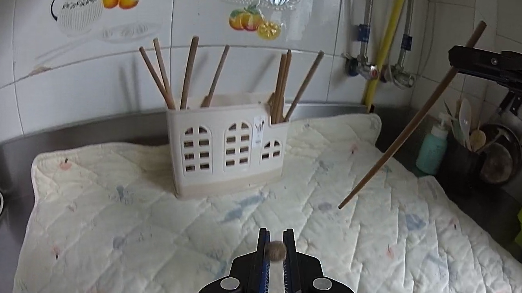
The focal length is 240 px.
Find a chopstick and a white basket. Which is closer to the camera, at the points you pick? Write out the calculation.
Chopstick: at (287, 118), depth ≈ 39.7 cm
White basket: at (226, 146), depth ≈ 34.6 cm
Comparison: 34.6 < 39.7
Answer: white basket
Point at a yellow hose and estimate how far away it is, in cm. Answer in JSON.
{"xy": [389, 37], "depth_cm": 45.3}
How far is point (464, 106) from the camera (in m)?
0.45
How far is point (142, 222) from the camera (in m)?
0.30
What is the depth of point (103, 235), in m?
0.26
